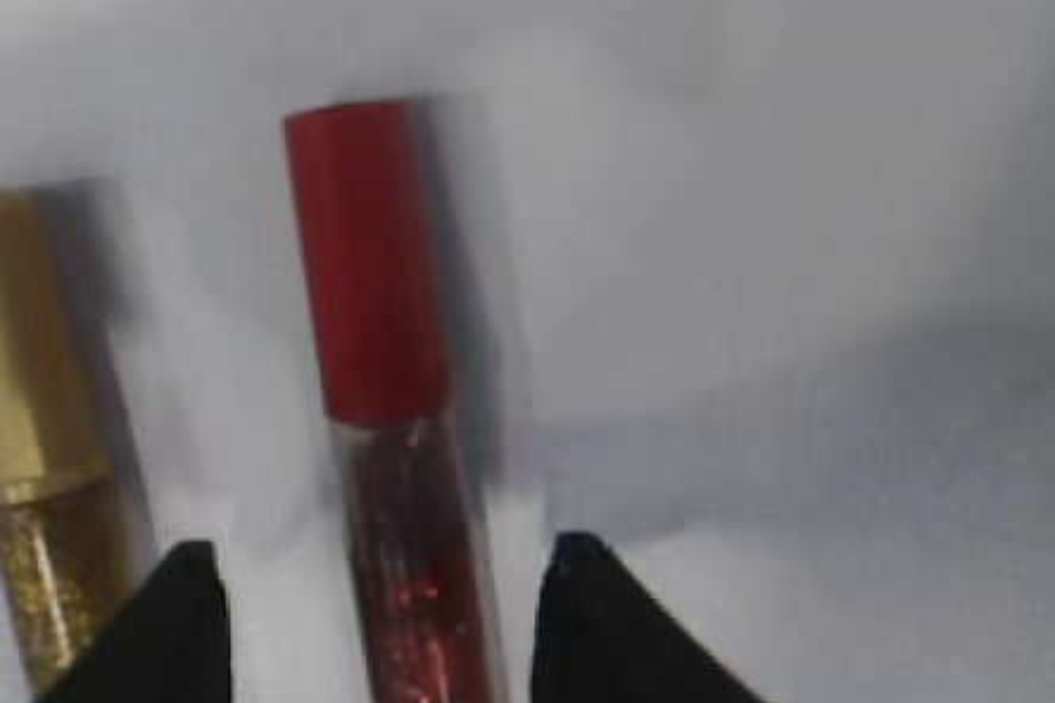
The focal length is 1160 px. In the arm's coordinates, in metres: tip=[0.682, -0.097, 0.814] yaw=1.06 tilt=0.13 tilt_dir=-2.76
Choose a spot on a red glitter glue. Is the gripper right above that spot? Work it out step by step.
Red glitter glue: at (426, 632)
Spot straight below the gripper: (376, 556)
Gap right in the picture: about 0.005 m
Gap up in the picture: about -0.009 m
Picture right, in the arm's axes = (cos(yaw), sin(yaw)) = (cos(1.06), sin(1.06)) = (0.489, 0.872)
Picture up, in the arm's axes = (-sin(yaw), cos(yaw)) = (-0.872, 0.489)
Move = gap right * picture right + gap up * picture up = 0.005 * (0.489, 0.872) + (-0.009) * (-0.872, 0.489) = (0.010, 0.000) m
New position = tip + move = (0.682, -0.097) + (0.010, 0.000) = (0.692, -0.097) m
Distance to move = sqrt(0.010^2 + 0.000^2) = 0.010 m
Lined up (within 0.02 m)? 0.010 < 0.02, so yes
